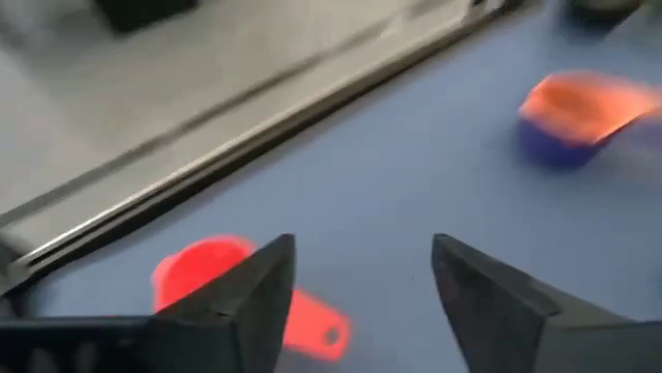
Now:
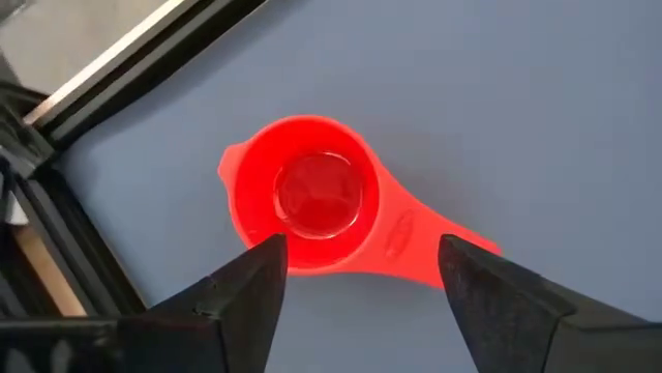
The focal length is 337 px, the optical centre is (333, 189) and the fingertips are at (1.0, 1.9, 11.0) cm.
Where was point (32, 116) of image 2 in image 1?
[18, 257]
